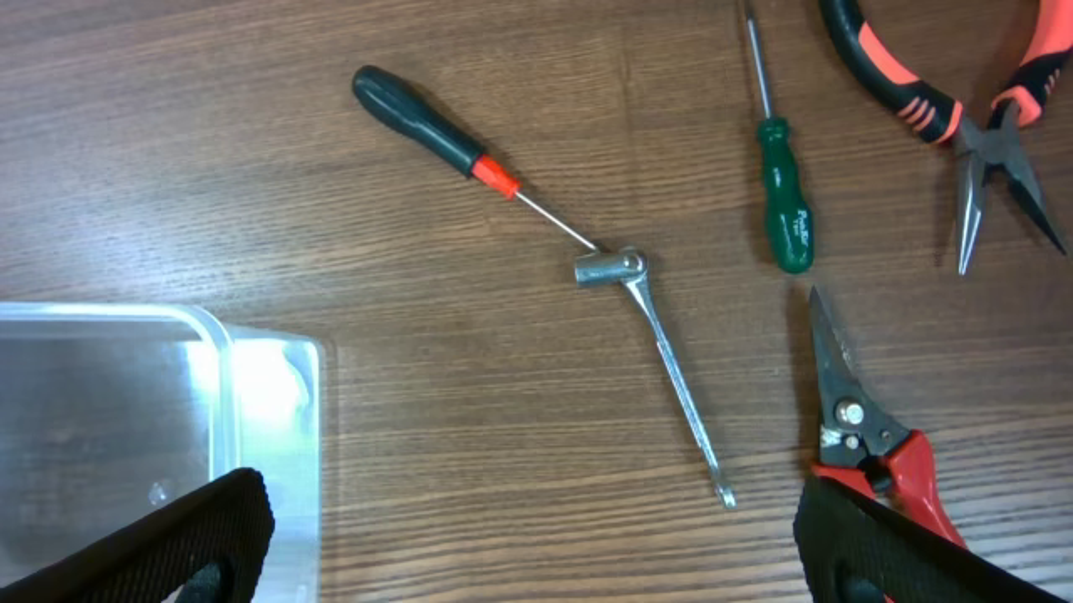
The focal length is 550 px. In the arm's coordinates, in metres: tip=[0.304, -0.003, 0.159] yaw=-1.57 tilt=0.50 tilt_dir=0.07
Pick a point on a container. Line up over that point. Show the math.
Container: pixel (158, 396)
Where the gripper would land: (546, 395)
Gap right in the picture ≈ -0.200 m
Gap up in the picture ≈ -0.003 m
Picture right, in the arm's axes = (cos(yaw), sin(yaw)) = (cos(-1.57), sin(-1.57)) = (0.001, -1.000)
Picture up, in the arm's axes = (-sin(yaw), cos(yaw)) = (1.000, 0.001)
Move = gap right × picture right + gap up × picture up = -0.200 × (0.001, -1.000) + (-0.003) × (1.000, 0.001) = (-0.003, 0.200) m
Target = tip + move = (0.304, -0.003) + (-0.003, 0.200) = (0.301, 0.197) m
Length of the move = √((-0.003)² + 0.200²) = 0.200 m
Lined up to begin with (within 0.02 m)? 0.200 ≥ 0.02, so no
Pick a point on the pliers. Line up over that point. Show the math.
Pliers: pixel (877, 454)
Where the gripper would land: (546, 395)
Gap right in the picture ≈ 0.150 m
Gap up in the picture ≈ -0.024 m
Picture right, in the arm's axes = (cos(yaw), sin(yaw)) = (cos(-1.57), sin(-1.57)) = (0.001, -1.000)
Picture up, in the arm's axes = (-sin(yaw), cos(yaw)) = (1.000, 0.001)
Move = gap right × picture right + gap up × picture up = 0.150 × (0.001, -1.000) + (-0.024) × (1.000, 0.001) = (-0.024, -0.150) m
Target = tip + move = (0.304, -0.003) + (-0.024, -0.150) = (0.280, -0.153) m
Length of the move = √((-0.024)² + (-0.150)²) = 0.152 m
Lined up to begin with (within 0.02 m)? 0.152 ≥ 0.02, so no
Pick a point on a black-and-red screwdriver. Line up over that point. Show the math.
Black-and-red screwdriver: pixel (389, 99)
Where the gripper would land: (546, 395)
Gap right in the picture ≈ -0.075 m
Gap up in the picture ≈ 0.142 m
Picture right, in the arm's axes = (cos(yaw), sin(yaw)) = (cos(-1.57), sin(-1.57)) = (0.001, -1.000)
Picture up, in the arm's axes = (-sin(yaw), cos(yaw)) = (1.000, 0.001)
Move = gap right × picture right + gap up × picture up = -0.075 × (0.001, -1.000) + 0.142 × (1.000, 0.001) = (0.142, 0.075) m
Target = tip + move = (0.304, -0.003) + (0.142, 0.075) = (0.446, 0.072) m
Length of the move = √(0.142² + 0.075²) = 0.161 m
Lined up to begin with (within 0.02 m)? 0.161 ≥ 0.02, so no
